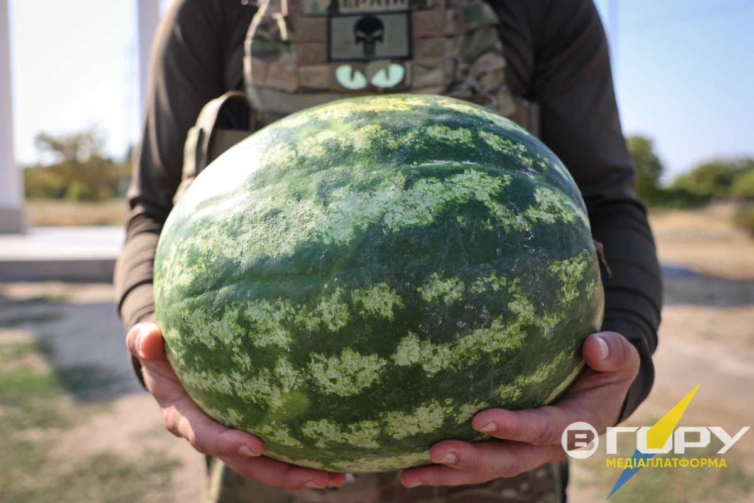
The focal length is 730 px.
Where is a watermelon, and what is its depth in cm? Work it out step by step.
Pixel: (377, 279)
Opposite edges: (158, 321), (592, 243)
Size in pixels = √((592 - 158)² + (321 - 243)²) = 441 px
Actual size ≈ 37.0 cm
Depth = focal length × actual size / size in pixels = 730 × 37.0 / 441 = 61.2 cm
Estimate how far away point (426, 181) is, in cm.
61.2
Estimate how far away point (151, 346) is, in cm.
68.0
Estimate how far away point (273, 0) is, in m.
0.851
